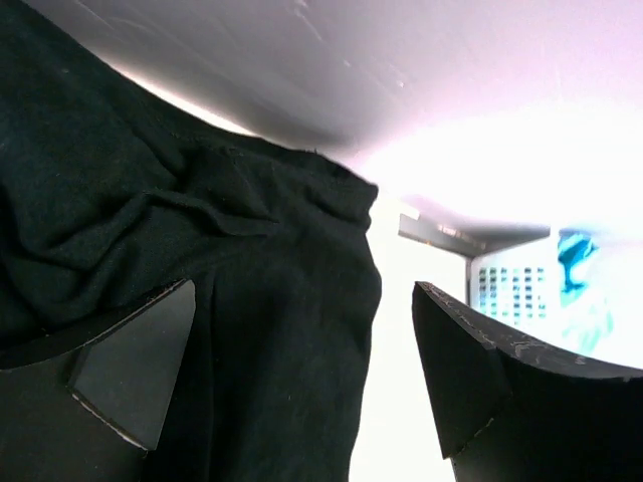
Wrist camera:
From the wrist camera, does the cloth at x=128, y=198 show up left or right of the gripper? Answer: Should be left.
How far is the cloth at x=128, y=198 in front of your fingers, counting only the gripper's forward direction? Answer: About 17 millimetres, forward only.
